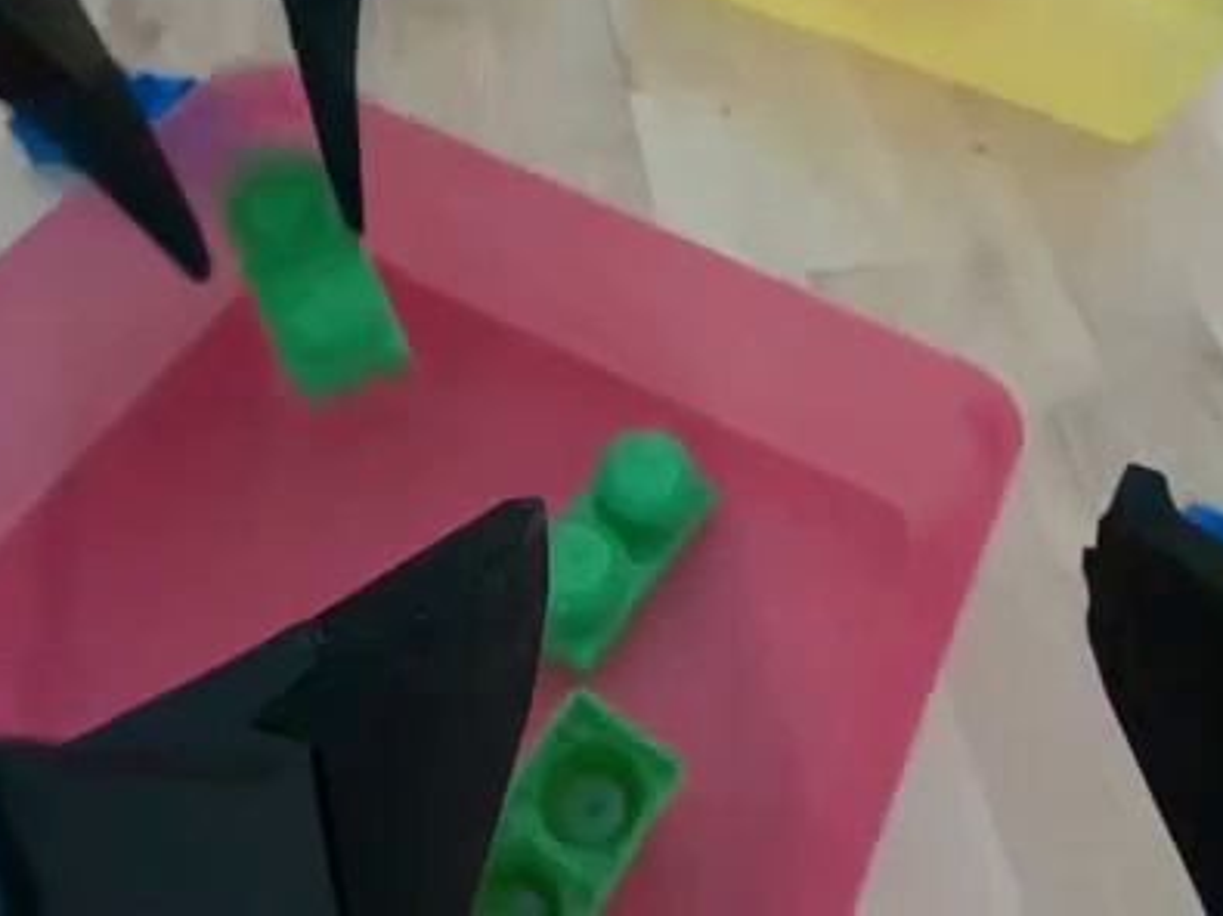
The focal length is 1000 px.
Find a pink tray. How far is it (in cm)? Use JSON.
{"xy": [63, 509], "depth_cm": 28.5}
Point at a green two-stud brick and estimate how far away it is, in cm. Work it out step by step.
Position in the image: (311, 276)
Opposite edges: (248, 156), (362, 383)
Apparent size = sqrt((362 - 248)^2 + (383 - 156)^2) = 254 px
Physical size: about 7.1 cm
Distance from the camera = focal length * physical size / apparent size = 1000 * 7.1 / 254 = 28.0 cm
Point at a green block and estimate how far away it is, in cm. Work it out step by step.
Position in the image: (626, 524)
Opposite edges: (564, 514), (658, 580)
Apparent size = sqrt((658 - 564)^2 + (580 - 514)^2) = 115 px
Physical size: about 3.1 cm
Distance from the camera = focal length * physical size / apparent size = 1000 * 3.1 / 115 = 27.0 cm
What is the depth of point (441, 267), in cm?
33.2
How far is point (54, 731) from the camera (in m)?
0.254
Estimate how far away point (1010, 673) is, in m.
0.284
